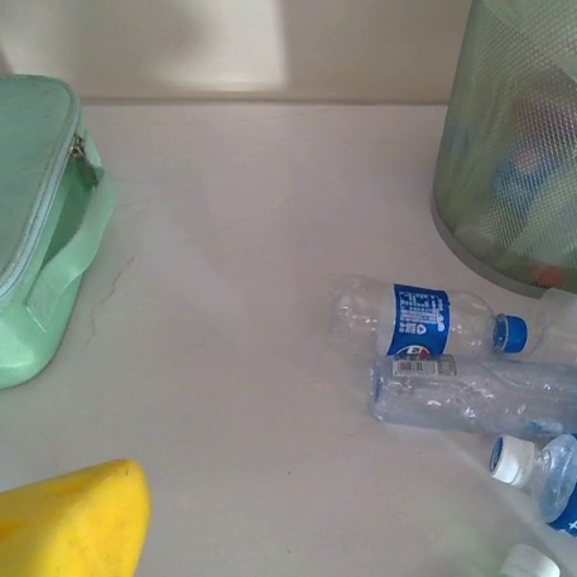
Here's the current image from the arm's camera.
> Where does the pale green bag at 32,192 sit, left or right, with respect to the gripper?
left
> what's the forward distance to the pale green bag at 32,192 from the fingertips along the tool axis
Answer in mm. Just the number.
280
